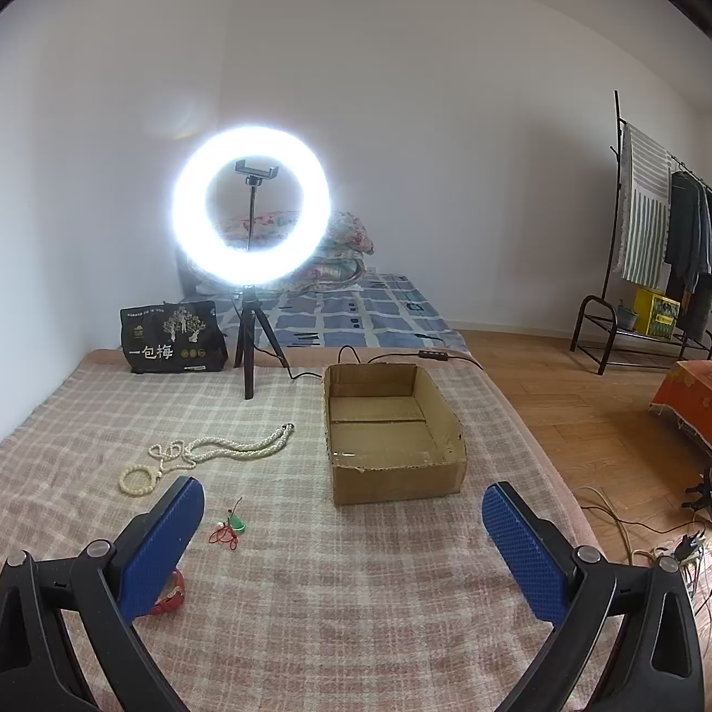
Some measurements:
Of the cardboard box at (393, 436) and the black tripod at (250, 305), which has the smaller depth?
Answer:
The cardboard box.
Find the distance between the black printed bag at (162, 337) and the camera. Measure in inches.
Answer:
Approximately 25 inches.
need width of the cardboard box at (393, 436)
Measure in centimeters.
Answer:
Approximately 19 centimeters.
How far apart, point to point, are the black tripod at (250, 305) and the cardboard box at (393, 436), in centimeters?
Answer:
Approximately 34 centimeters.
